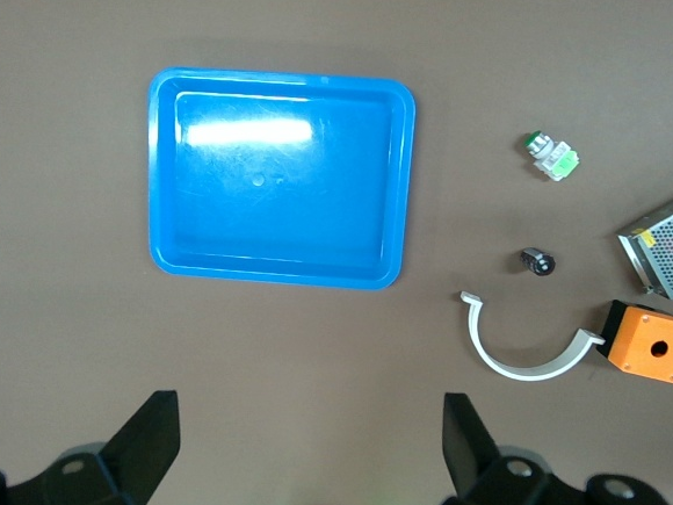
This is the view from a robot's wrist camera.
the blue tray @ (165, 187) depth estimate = 59.0 cm
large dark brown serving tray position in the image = Large dark brown serving tray not found
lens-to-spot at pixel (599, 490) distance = 9.6 cm
